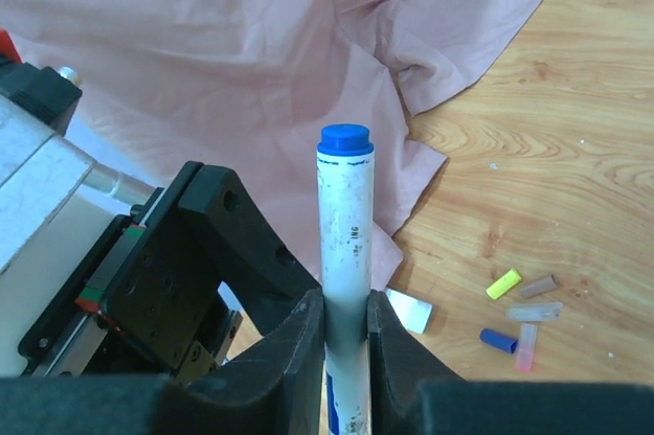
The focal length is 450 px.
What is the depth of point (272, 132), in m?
0.488
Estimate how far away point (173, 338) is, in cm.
15.7
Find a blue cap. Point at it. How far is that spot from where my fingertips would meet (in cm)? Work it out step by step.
Where the fingertips would meet: pixel (348, 305), depth ≈ 14.9 cm
Blue cap: pixel (343, 136), depth ≈ 11.1 cm
Ahead = object depth - fingertip depth = 11.1 - 14.9 = -3.8 cm
Right of the fingertips ≈ 0.0 cm
Down from the fingertips ≈ -4.7 cm
Distance = sqrt(ahead^2 + right^2 + down^2) = sqrt((-3.8)^2 + 0.0^2 + (-4.7)^2) = 6.0 cm
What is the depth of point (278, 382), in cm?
7.6
